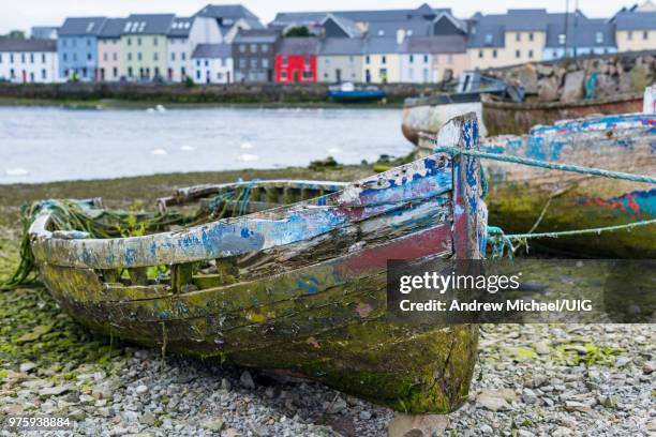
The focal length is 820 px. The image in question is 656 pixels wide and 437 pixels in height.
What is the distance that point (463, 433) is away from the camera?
17.8ft

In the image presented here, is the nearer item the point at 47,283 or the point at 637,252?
the point at 47,283

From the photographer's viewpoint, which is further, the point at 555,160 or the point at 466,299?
the point at 555,160

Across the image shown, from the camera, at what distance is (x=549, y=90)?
23906 mm

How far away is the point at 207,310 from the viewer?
559 cm

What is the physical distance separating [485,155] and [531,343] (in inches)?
108

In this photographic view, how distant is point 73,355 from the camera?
275 inches

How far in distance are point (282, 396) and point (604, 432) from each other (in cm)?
222

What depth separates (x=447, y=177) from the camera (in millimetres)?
4820

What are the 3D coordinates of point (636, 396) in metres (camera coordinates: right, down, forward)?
(2.16, 1.25, 5.78)

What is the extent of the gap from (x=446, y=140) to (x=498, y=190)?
5.49 meters

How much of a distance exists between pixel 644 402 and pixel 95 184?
1675 cm

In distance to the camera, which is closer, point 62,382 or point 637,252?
point 62,382

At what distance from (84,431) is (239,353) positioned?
1.12 meters

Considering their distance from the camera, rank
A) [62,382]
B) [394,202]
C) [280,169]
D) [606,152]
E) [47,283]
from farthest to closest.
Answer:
[280,169]
[606,152]
[47,283]
[62,382]
[394,202]

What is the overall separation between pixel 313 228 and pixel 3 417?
2504 mm

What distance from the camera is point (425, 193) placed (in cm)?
483

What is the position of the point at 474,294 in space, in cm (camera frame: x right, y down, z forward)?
(89, 46, 504)

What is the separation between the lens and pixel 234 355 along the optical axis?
5.77 m

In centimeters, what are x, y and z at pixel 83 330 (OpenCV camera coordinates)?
(-227, 104, 763)

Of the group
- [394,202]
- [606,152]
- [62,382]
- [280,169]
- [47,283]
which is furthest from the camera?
[280,169]

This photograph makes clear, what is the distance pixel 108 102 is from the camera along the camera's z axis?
76875 millimetres

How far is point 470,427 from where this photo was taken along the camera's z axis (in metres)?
5.49
